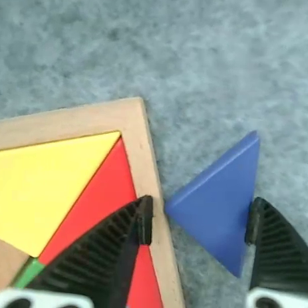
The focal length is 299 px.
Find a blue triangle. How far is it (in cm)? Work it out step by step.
Location: (219, 201)
Edge pixels: (175, 193), (250, 204)
Size in the image = √((250 - 175)² + (204 - 193)²) = 76 px
Real size ≈ 2.9 cm
Depth = focal length × real size / size in the image = 299 × 2.9 / 76 = 11.4 cm
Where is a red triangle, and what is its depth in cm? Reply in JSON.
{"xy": [102, 201], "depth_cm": 11.7}
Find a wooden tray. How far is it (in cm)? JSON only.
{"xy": [148, 141], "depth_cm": 10.9}
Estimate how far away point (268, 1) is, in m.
0.099
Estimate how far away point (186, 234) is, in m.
0.134
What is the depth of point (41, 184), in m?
0.115
